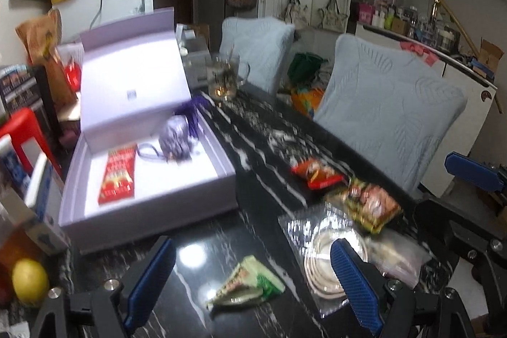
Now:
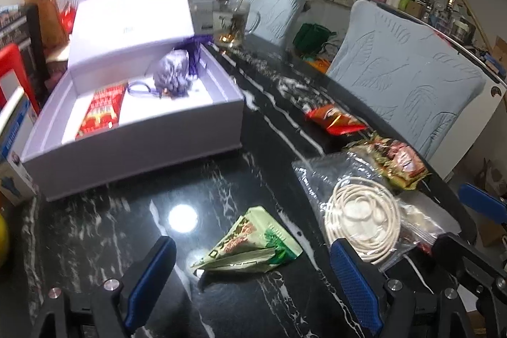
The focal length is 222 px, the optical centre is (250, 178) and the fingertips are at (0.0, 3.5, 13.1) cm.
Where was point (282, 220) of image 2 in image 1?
[271, 264]
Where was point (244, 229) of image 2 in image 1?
[240, 274]
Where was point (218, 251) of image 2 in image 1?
[222, 291]
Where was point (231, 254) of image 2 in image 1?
[231, 293]
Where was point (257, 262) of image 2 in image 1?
[251, 298]
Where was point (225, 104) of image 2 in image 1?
[222, 178]
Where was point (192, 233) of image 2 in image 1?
[203, 279]
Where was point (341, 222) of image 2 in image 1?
[317, 263]
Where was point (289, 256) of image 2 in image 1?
[275, 292]
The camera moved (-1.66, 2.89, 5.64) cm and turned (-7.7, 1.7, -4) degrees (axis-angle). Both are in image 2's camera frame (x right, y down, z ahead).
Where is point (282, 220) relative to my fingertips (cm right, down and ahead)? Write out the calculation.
Same point in image 1: (271, 264)
Lens distortion: small
Corrected for the turn = (271, 264) rotated by (7.7, -1.7, 4) degrees = (259, 232)
Parallax in x = 259 − 282 = -23 px
Pixels from centre = 259 − 250 = 9 px
Depth = (focal length × move right − pixels from centre × move ahead) ÷ parallax = (222 × (-1.66) − 9 × 5.64) ÷ (-23) = (-368.52 − 50.76) ÷ (-23) = -419.28 ÷ (-23) = 18.2 cm
Right of the camera ≈ 2.7 cm
Down from the camera ≈ 3.6 cm
From the fingertips = (right, down, depth) − fingertips = (2.7, 3.6, 18.2) − (0.0, 3.5, 13.1) = (2.7, 0.1, 5.1) cm
Between the fingers? no
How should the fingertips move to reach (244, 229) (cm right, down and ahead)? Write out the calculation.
Same point in image 1: (240, 274)
Lens distortion: too large to triangulate
Depth ≈ 15.4 cm
Right of the camera = (x − centre x) × depth ÷ focal length = (244 − 250) × 15.4 ÷ 222 = -0.4 cm
Down from the camera = (y − centre y) × depth ÷ focal length = (229 − 178) × 15.4 ÷ 222 = 3.5 cm
From the fingertips = (right, down, depth) − fingertips = (-0.4, 3.5, 15.4) − (0.0, 3.5, 13.1) = (-0.4, 0.0, 2.3) cm
Between the fingers? no
